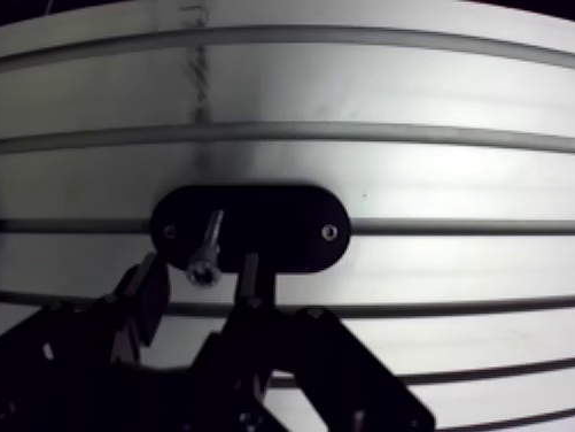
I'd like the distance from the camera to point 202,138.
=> 0.225m
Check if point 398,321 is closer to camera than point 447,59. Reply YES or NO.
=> NO
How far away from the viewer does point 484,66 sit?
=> 0.208m
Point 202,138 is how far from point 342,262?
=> 0.100m
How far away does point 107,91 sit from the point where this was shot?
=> 0.215m
